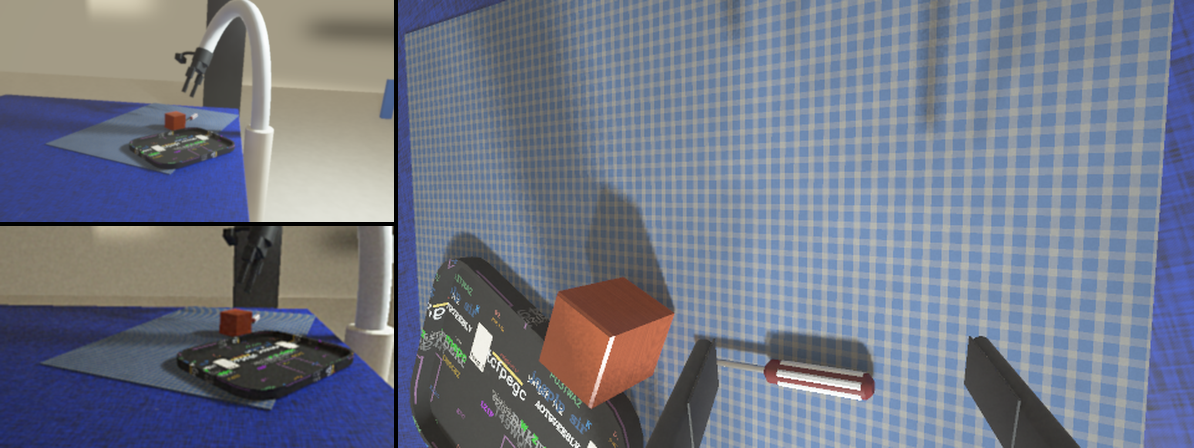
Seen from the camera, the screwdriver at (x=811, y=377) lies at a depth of 201 millimeters.
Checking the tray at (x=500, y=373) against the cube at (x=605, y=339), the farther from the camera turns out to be the tray.
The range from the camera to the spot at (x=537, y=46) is 296 millimeters.
